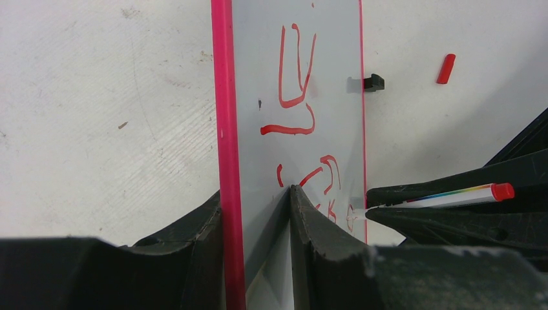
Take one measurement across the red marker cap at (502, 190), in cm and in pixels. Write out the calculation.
Physical span ≈ 1.2 cm
Edges: (493, 193), (513, 188)
Span in pixels = √((513 - 493)² + (193 - 188)²) = 21 px
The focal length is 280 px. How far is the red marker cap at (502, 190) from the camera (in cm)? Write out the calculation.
Distance from the camera = focal length × physical span / span in pixels = 280 × 1.2 / 21 = 16.0 cm
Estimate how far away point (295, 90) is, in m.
0.155
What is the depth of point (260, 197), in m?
0.119
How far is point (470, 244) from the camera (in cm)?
18.7
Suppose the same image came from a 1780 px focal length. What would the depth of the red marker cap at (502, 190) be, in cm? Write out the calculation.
Distance from the camera = focal length × physical span / span in pixels = 1780 × 1.2 / 21 = 101.7 cm
